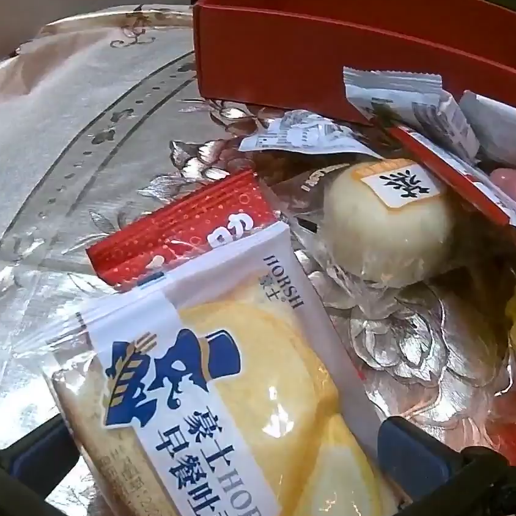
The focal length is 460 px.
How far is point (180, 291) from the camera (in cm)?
14.0
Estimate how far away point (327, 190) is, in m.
0.19
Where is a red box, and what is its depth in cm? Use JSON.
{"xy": [277, 30], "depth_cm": 22.9}
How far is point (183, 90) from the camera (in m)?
0.29
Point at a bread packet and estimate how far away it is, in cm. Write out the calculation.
Position in the image: (210, 389)
Opposite edges: (98, 471), (332, 328)
Size in pixels = √((332 - 98)² + (471 - 328)²) = 274 px
Physical size ≈ 8.6 cm
Distance from the camera = focal length · physical size / size in pixels = 460 · 8.6 / 274 = 14.4 cm
